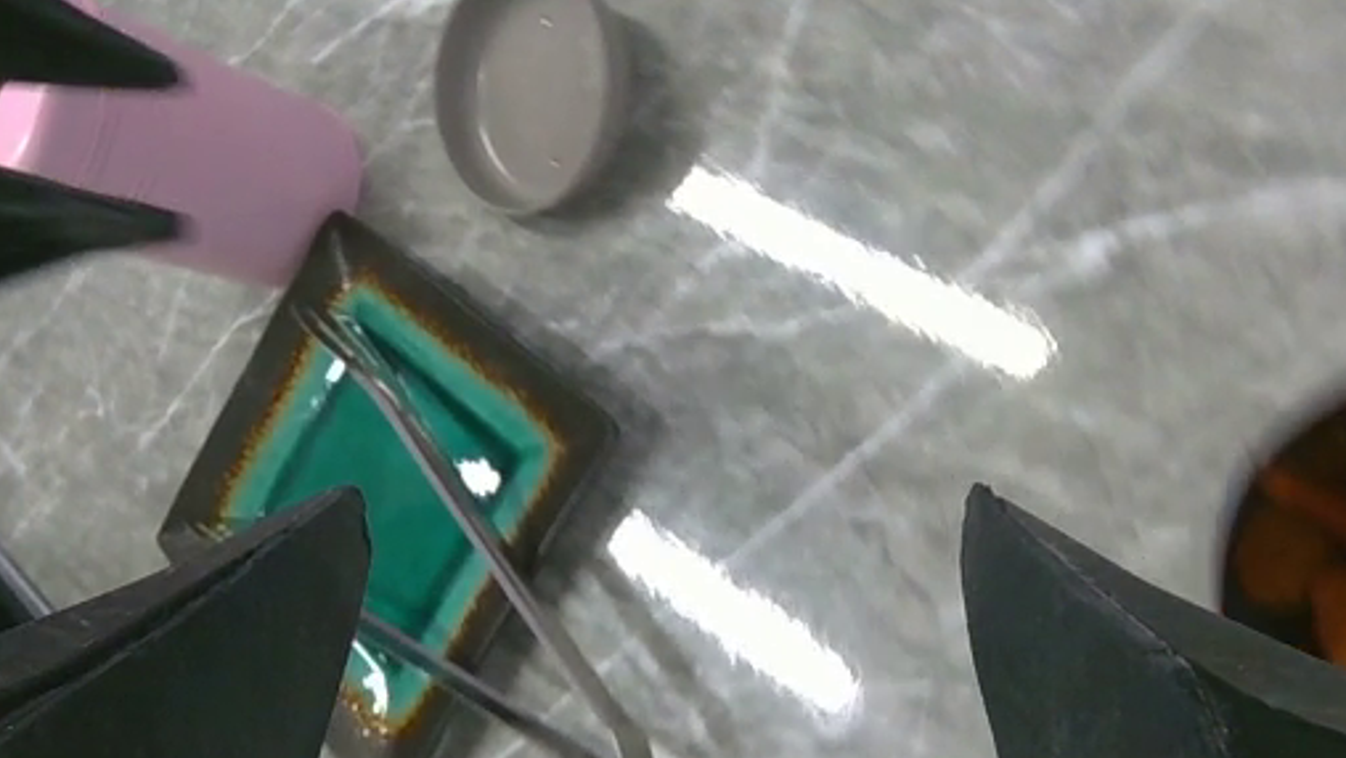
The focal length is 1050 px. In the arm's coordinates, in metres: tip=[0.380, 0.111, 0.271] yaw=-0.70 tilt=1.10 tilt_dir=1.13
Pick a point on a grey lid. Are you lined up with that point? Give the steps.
Grey lid: pixel (531, 70)
Where the gripper would land if it went straight down: (1019, 537)
Gap right in the picture ≈ -0.207 m
Gap up in the picture ≈ 0.216 m
Picture right, in the arm's axes = (cos(yaw), sin(yaw)) = (cos(-0.70), sin(-0.70)) = (0.765, -0.644)
Picture up, in the arm's axes = (-sin(yaw), cos(yaw)) = (0.644, 0.765)
Move = gap right × picture right + gap up × picture up = -0.207 × (0.765, -0.644) + 0.216 × (0.644, 0.765) = (-0.019, 0.299) m
New position = tip + move = (0.380, 0.111) + (-0.019, 0.299) = (0.361, 0.410) m
Length of the move = √((-0.019)² + 0.299²) = 0.300 m
Lined up (within 0.02 m)? 0.300 ≥ 0.02, so no
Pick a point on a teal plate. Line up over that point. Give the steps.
Teal plate: pixel (295, 430)
Where the gripper would land if it went straight down: (1019, 537)
Gap right in the picture ≈ -0.353 m
Gap up in the picture ≈ 0.056 m
Picture right, in the arm's axes = (cos(yaw), sin(yaw)) = (cos(-0.70), sin(-0.70)) = (0.765, -0.644)
Picture up, in the arm's axes = (-sin(yaw), cos(yaw)) = (0.644, 0.765)
Move = gap right × picture right + gap up × picture up = -0.353 × (0.765, -0.644) + 0.056 × (0.644, 0.765) = (-0.234, 0.270) m
New position = tip + move = (0.380, 0.111) + (-0.234, 0.270) = (0.146, 0.381) m
Length of the move = √((-0.234)² + 0.270²) = 0.357 m
Lined up before the move (within 0.02 m)? 0.357 ≥ 0.02, so no
